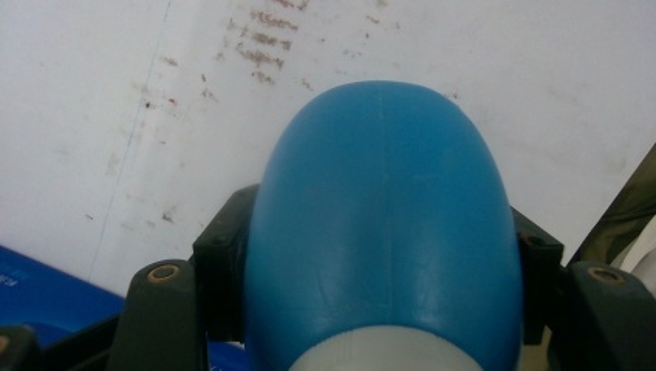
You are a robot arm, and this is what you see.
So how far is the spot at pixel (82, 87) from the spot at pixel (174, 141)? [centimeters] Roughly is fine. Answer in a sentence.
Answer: Taking depth into account, the spot at pixel (82, 87) and the spot at pixel (174, 141) are 7 cm apart.
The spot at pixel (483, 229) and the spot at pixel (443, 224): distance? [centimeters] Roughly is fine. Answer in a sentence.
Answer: A straight line from the spot at pixel (483, 229) to the spot at pixel (443, 224) would be 1 cm long.
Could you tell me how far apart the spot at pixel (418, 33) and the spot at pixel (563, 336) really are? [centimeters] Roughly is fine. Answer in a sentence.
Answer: Going straight from the spot at pixel (418, 33) to the spot at pixel (563, 336) covers 17 cm.
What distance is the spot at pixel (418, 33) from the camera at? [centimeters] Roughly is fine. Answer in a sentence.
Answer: The spot at pixel (418, 33) is at a depth of 19 cm.
